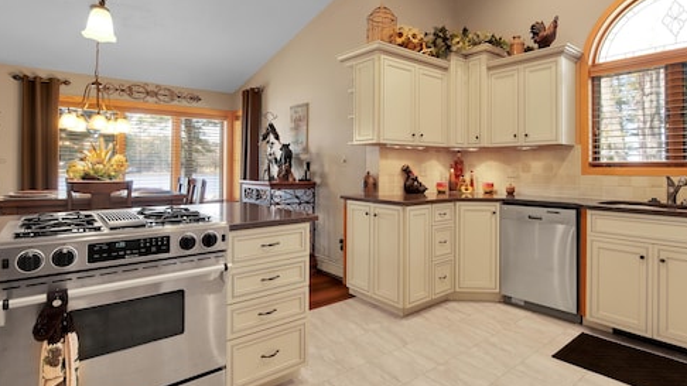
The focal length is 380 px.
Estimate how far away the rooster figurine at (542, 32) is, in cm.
351.4
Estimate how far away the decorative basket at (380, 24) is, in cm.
361.7
